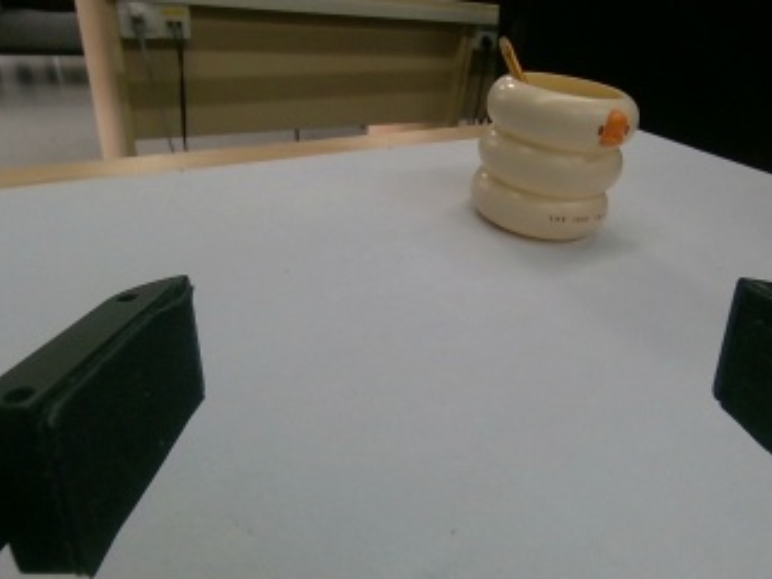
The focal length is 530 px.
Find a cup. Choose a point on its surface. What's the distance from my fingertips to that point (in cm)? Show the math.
Where the fingertips would meet: at (449, 299), depth ≈ 11.2 cm
Cup: at (563, 117), depth ≈ 32.6 cm
Ahead = object depth − fingertip depth = 32.6 − 11.2 = 21.4 cm
Right of the fingertips ≈ 9.0 cm
Down from the fingertips ≈ -11.0 cm
Distance = √(ahead² + right² + down²) = √(21.4² + 9.0² + (-11.0)²) = 25.7 cm
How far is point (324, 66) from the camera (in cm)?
163.4
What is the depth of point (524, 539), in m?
0.175
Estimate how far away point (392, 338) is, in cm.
25.9
